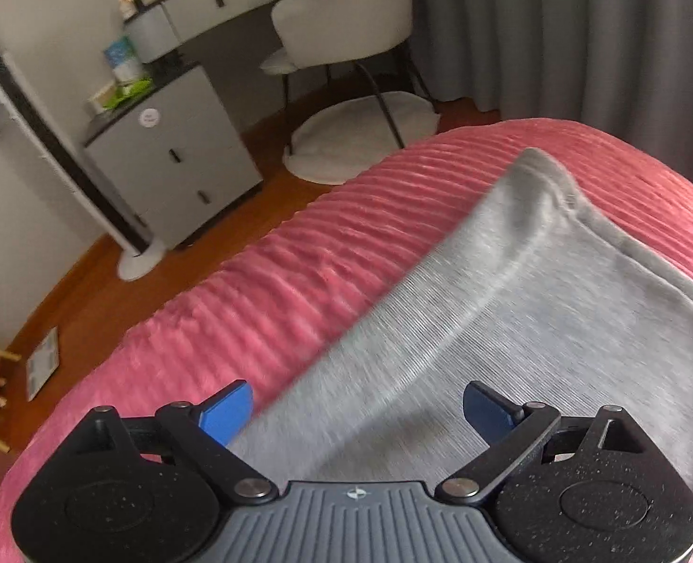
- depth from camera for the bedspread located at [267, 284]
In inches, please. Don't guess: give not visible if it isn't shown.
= 9.4
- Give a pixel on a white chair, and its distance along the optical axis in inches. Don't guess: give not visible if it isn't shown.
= [343, 25], 28.8 in
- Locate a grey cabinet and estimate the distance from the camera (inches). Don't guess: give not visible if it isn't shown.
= [172, 157], 35.6 in
